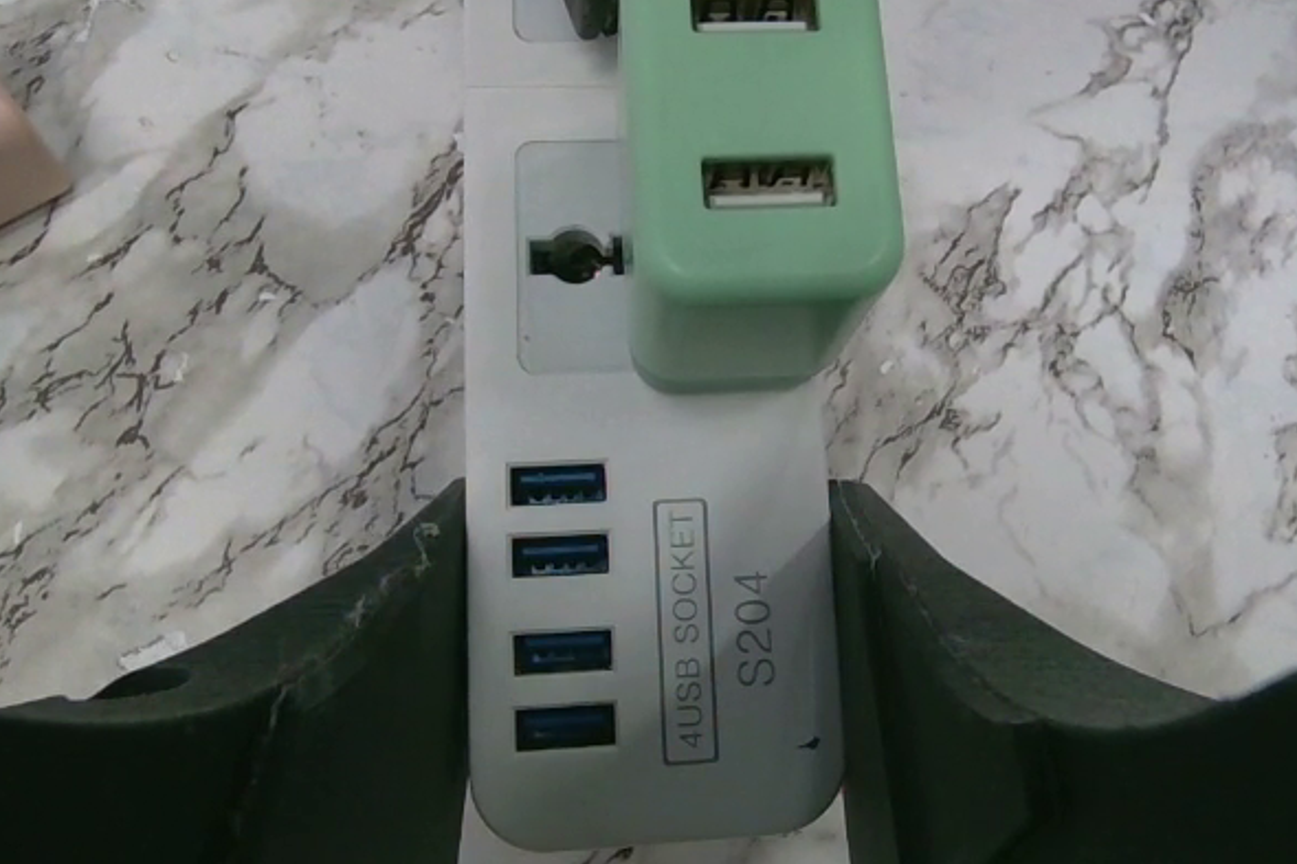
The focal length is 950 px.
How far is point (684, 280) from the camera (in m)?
0.09
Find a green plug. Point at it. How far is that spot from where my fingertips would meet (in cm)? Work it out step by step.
Where the fingertips would meet: at (668, 507), depth ≈ 14.9 cm
Green plug: at (759, 135), depth ≈ 9.1 cm
Forward = object depth − fingertip depth = 9.1 − 14.9 = -5.8 cm
Right of the fingertips ≈ 1.2 cm
Down from the fingertips ≈ -4.3 cm
Distance = √(forward² + right² + down²) = √((-5.8)² + 1.2² + (-4.3)²) = 7.3 cm
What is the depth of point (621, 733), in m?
0.12
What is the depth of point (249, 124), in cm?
20.9
